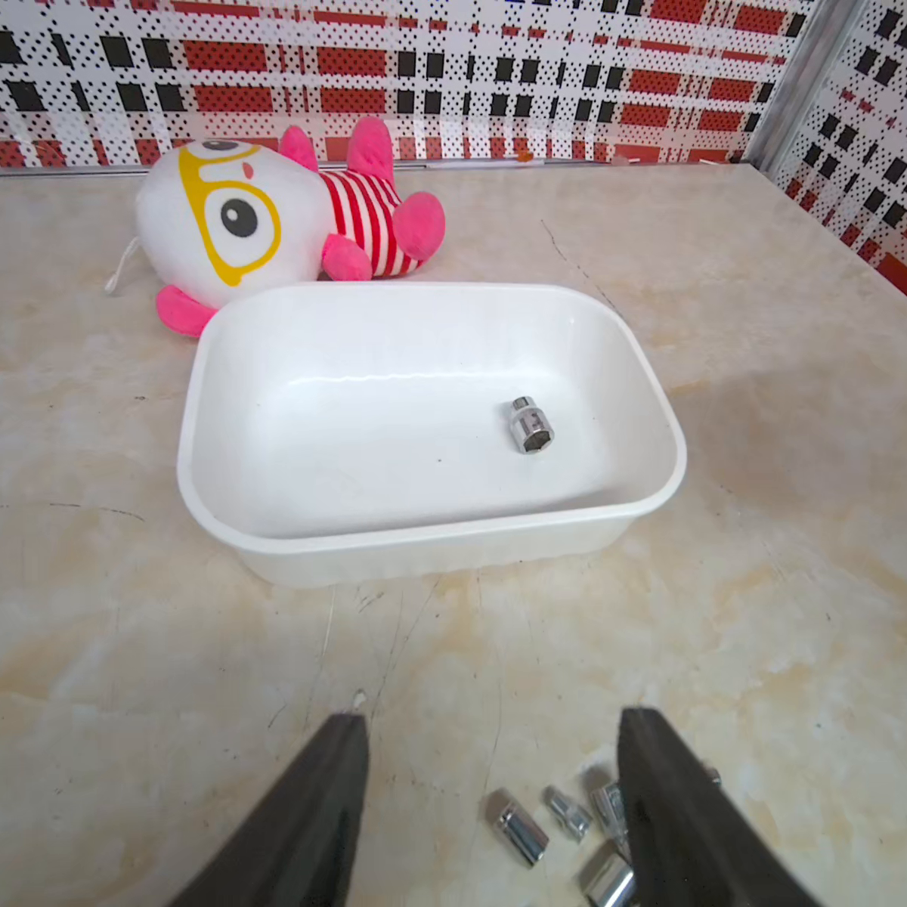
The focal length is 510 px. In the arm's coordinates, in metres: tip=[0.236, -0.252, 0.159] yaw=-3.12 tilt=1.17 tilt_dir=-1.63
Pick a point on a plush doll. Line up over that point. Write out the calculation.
Plush doll: at (252, 221)
Going straight down, the gripper lands at: (426, 828)
Offset right in the picture ≈ -0.135 m
Offset up in the picture ≈ 0.284 m
Picture right, in the arm's axes = (cos(yaw), sin(yaw)) = (cos(-3.12), sin(-3.12)) = (-1.000, -0.022)
Picture up, in the arm's axes = (-sin(yaw), cos(yaw)) = (0.022, -1.000)
Move = offset right · picture right + offset up · picture up = -0.135 · (-1.000, -0.022) + 0.284 · (0.022, -1.000) = (0.141, -0.281) m
New position = tip + move = (0.236, -0.252) + (0.141, -0.281) = (0.377, -0.533) m
Length of the move = √(0.141² + (-0.281)²) = 0.314 m
Lined up already (within 0.02 m)? 0.314 ≥ 0.02, so no
